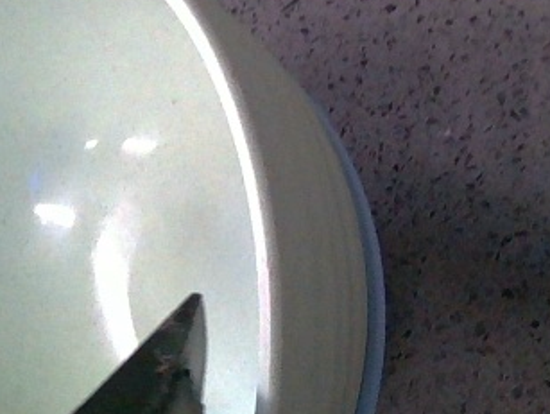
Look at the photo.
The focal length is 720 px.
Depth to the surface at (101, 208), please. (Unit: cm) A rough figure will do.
~19 cm
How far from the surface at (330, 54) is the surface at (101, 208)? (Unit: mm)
~77 mm
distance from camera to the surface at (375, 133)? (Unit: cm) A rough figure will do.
~19 cm
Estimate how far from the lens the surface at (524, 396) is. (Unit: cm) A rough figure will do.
~17 cm
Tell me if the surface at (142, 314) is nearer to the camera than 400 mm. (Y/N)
Y
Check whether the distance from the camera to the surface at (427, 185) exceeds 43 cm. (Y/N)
N
